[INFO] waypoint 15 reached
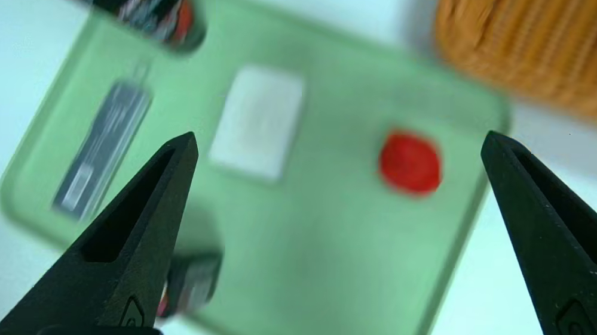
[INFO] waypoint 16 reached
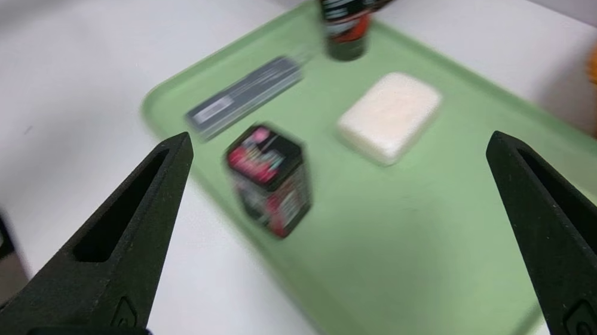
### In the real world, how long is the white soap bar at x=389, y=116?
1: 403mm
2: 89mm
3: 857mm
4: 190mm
2

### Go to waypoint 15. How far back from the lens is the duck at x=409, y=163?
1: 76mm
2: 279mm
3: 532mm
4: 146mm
2

